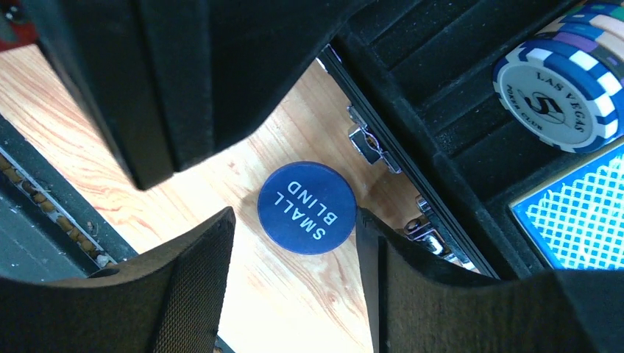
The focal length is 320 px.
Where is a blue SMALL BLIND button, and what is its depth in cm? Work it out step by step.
Pixel: (306, 207)
Edges: (257, 208), (356, 208)
Apparent size = 356 - 257 = 99 px
Physical size: about 4.7 cm
Depth = focal length * physical size / apparent size = 320 * 4.7 / 99 = 15.2 cm
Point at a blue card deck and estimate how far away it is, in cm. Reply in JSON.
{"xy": [581, 214], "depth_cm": 11.0}
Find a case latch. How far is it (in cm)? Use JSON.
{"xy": [366, 141], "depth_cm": 10.6}
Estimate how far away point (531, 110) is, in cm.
10.7
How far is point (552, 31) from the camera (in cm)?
9.0
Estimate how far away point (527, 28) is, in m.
0.097
